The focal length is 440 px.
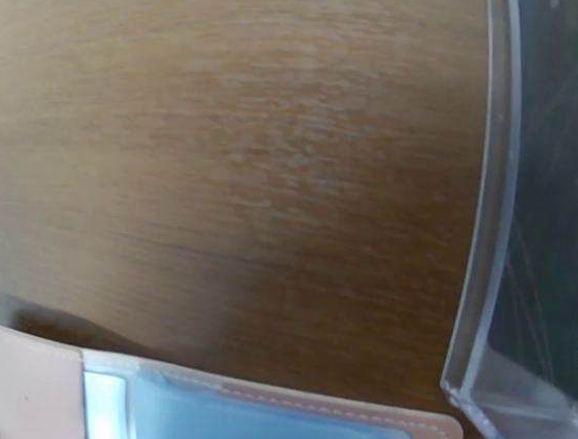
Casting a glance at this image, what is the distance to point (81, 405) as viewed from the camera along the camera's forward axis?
0.109m

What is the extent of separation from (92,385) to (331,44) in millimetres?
109

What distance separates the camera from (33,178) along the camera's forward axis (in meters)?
0.123

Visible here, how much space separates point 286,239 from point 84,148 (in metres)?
0.066

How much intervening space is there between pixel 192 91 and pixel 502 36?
2.96 inches

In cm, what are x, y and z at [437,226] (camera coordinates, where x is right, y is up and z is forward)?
(3.1, -0.1, 8.7)

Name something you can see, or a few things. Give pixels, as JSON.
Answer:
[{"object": "clear rack", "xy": [552, 240]}]

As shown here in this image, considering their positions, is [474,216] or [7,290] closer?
[474,216]

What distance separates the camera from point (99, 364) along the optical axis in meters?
0.109

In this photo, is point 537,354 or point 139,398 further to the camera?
point 139,398

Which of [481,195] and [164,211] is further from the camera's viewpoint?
[164,211]

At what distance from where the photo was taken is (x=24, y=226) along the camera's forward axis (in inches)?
4.92

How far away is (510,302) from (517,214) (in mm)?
18

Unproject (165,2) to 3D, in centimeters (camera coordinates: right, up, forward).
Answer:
(-3.2, 6.1, 10.7)

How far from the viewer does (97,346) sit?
4.57 inches

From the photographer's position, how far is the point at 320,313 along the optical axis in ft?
0.314

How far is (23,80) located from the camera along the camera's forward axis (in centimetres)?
12.5

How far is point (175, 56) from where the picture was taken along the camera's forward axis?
106 millimetres
